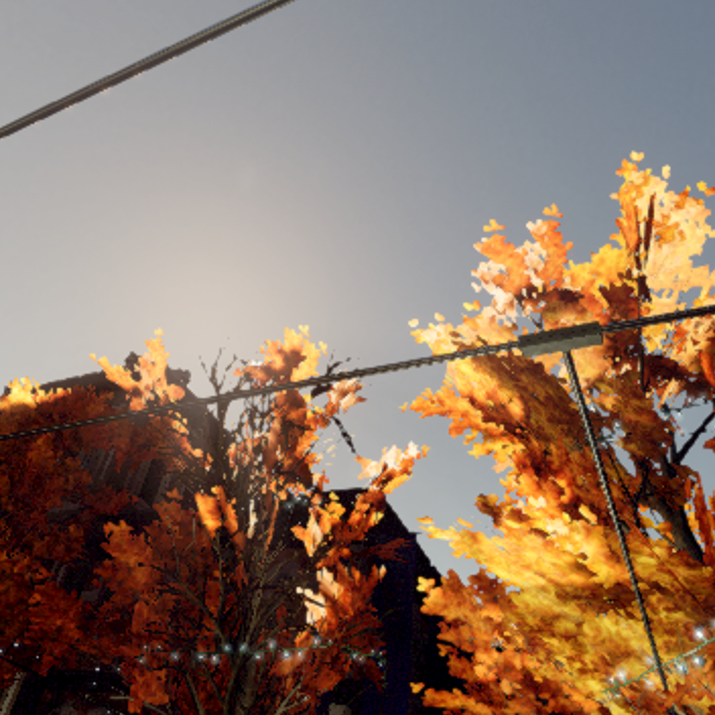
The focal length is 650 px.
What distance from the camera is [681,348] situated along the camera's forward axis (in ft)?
25.4

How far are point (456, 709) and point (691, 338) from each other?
429 cm

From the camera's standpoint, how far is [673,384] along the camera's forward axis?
7088 millimetres

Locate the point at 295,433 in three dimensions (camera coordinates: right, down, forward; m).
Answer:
(-0.94, 1.12, 9.55)

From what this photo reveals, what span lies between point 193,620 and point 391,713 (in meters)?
4.62

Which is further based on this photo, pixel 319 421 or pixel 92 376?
pixel 92 376

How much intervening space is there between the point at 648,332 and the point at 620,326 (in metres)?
5.52

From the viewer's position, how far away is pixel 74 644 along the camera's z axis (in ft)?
23.7

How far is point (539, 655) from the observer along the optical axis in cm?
573

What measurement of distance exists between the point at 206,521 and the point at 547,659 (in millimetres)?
4454

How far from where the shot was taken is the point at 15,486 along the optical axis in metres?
9.75

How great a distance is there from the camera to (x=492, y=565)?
212 inches

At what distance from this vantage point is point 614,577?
5.00 meters

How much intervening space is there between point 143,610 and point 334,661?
2225mm

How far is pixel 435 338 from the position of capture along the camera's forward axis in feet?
23.7

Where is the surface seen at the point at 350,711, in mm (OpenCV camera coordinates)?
(-155, 5761, 10673)

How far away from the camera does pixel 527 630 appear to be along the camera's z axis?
595 cm

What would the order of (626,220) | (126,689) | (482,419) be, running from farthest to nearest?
(126,689)
(626,220)
(482,419)

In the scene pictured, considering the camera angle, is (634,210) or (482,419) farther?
(634,210)

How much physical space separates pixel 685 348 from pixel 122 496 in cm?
988

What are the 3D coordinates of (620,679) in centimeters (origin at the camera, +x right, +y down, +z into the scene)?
(205, 254, 534)

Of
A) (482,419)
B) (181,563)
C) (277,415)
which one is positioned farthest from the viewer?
(277,415)

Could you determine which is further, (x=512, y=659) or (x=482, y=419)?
(x=512, y=659)
